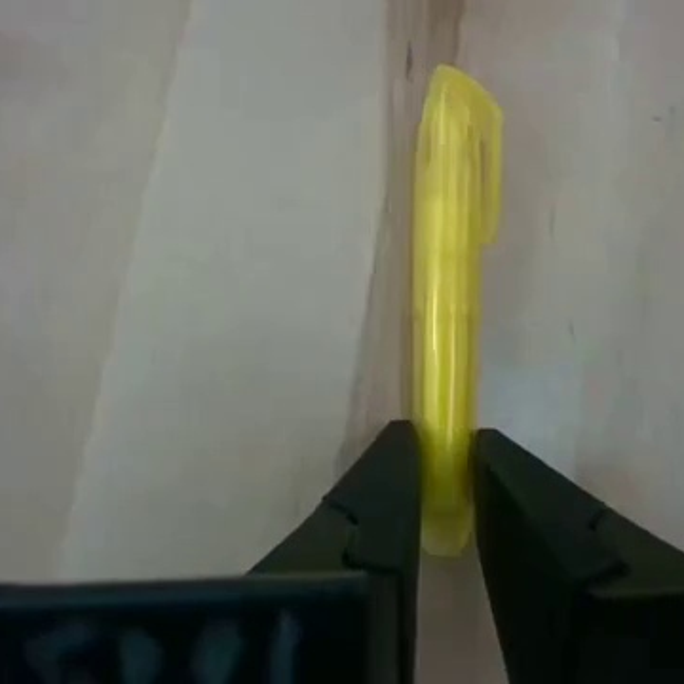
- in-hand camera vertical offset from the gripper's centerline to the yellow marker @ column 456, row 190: up 47 millimeters
